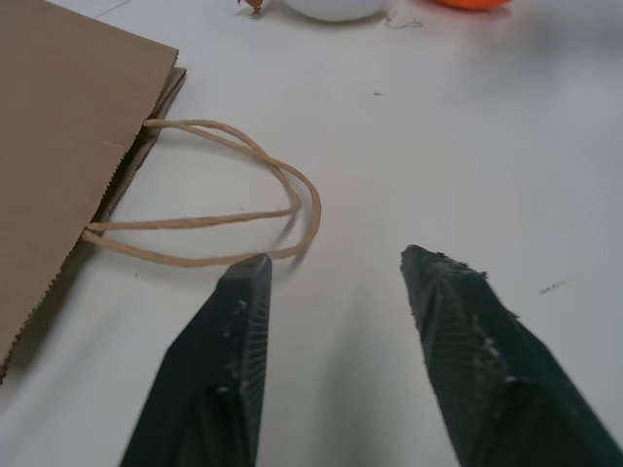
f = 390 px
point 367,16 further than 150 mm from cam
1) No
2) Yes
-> 2
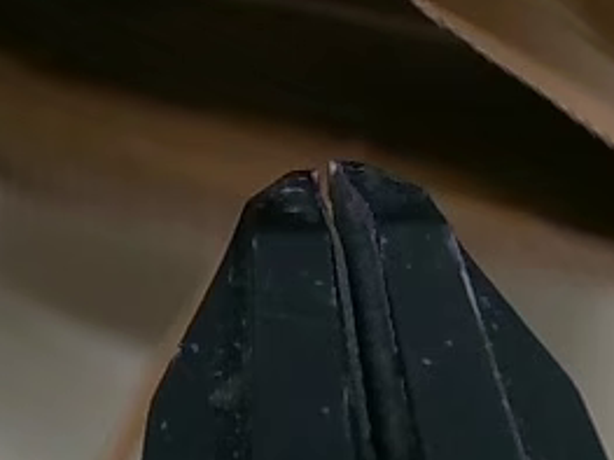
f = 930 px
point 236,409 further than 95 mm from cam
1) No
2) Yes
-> 1
